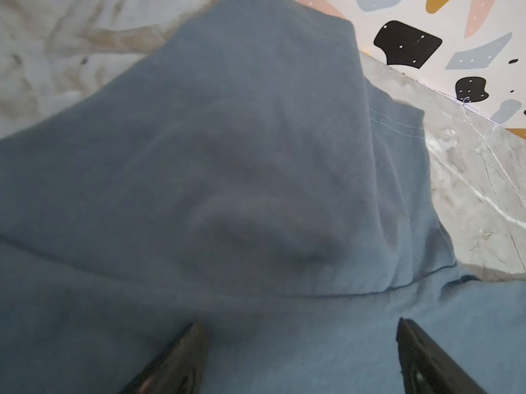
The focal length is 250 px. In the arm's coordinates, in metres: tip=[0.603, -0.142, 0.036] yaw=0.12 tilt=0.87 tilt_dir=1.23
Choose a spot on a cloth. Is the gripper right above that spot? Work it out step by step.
Cloth: pixel (220, 195)
Where the gripper would land: (276, 329)
Error right in the image ≈ -0.029 m
Error up in the image ≈ 0.053 m
Image right, in the arm's axes = (cos(yaw), sin(yaw)) = (cos(0.12), sin(0.12)) = (0.993, 0.120)
Image up, in the arm's axes = (-sin(yaw), cos(yaw)) = (-0.120, 0.993)
Move = error right × image right + error up × image up = -0.029 × (0.993, 0.120) + 0.053 × (-0.120, 0.993) = (-0.035, 0.049) m
Target = tip + move = (0.603, -0.142) + (-0.035, 0.049) = (0.568, -0.093) m
Length of the move = √((-0.035)² + 0.049²) = 0.060 m
Lined up (within 0.02 m)? 0.060 ≥ 0.02, so no
